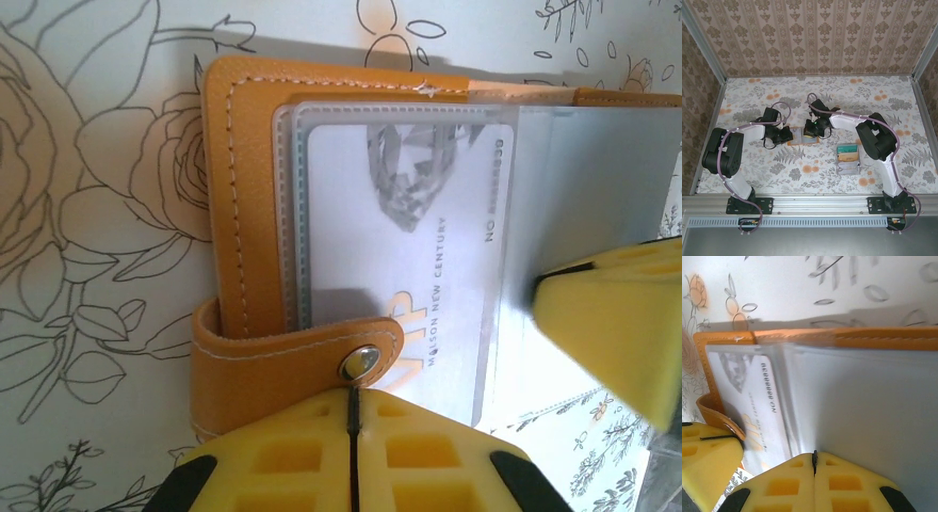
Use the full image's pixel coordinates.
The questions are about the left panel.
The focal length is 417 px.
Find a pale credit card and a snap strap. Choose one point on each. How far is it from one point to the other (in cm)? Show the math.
Pale credit card: pixel (416, 245), depth ≈ 9.3 cm
Snap strap: pixel (288, 358), depth ≈ 7.6 cm
Offset across the image ≈ 3.4 cm
Depth offset = 9.3 − 7.6 = 1.7 cm
Total distance = √(offset across the image² + depth offset²) = √(3.4² + 1.7²) = 3.8 cm
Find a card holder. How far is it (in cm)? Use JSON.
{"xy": [247, 192], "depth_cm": 7.2}
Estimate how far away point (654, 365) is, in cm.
9.0
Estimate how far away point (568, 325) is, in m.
0.109
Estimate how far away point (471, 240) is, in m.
0.102
